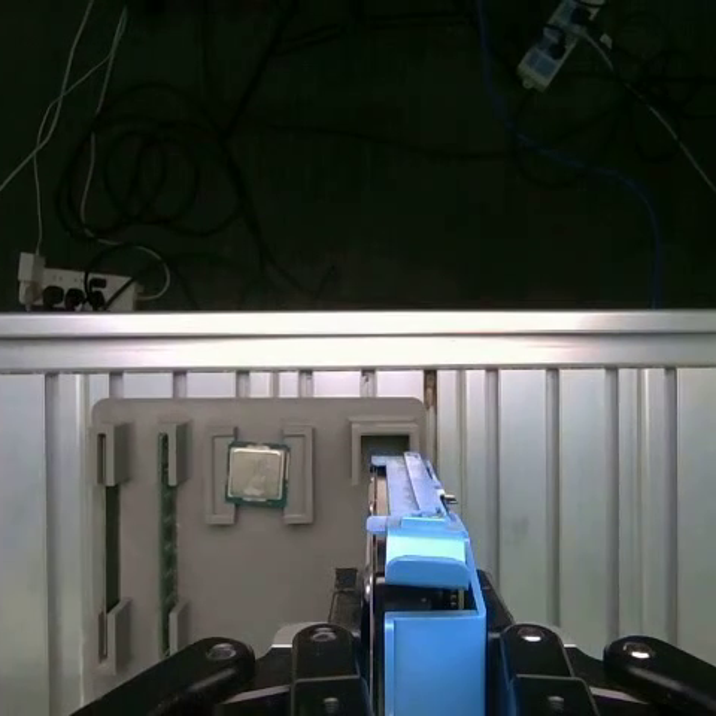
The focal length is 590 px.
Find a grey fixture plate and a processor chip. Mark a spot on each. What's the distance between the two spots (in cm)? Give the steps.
Grey fixture plate: at (148, 433), depth ≈ 35.7 cm
Processor chip: at (258, 475), depth ≈ 35.2 cm
Difference across the image ≈ 7.3 cm
Depth difference = 35.7 - 35.2 = 0.5 cm
Straight-line distance = √(difference across the image² + depth difference²) = √(7.3² + 0.5²) = 7.3 cm
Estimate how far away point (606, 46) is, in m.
1.227
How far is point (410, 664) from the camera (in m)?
0.115
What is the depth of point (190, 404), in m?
0.361
